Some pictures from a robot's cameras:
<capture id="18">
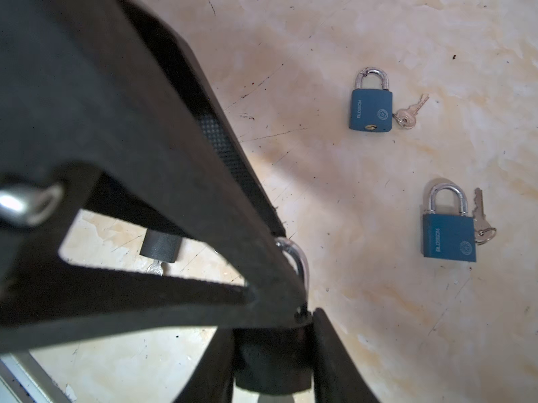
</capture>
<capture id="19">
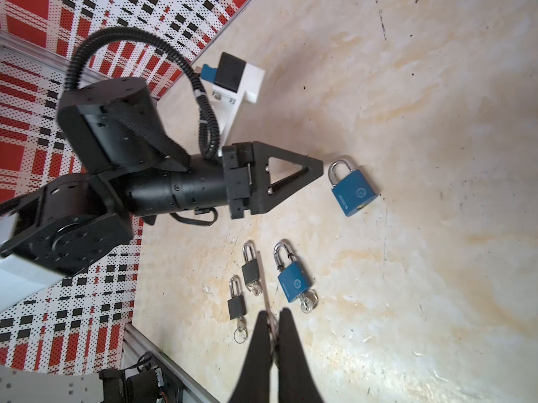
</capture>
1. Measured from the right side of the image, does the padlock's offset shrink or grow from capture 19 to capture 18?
shrink
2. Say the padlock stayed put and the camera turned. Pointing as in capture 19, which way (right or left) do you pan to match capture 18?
left
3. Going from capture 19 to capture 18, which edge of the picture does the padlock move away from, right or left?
left
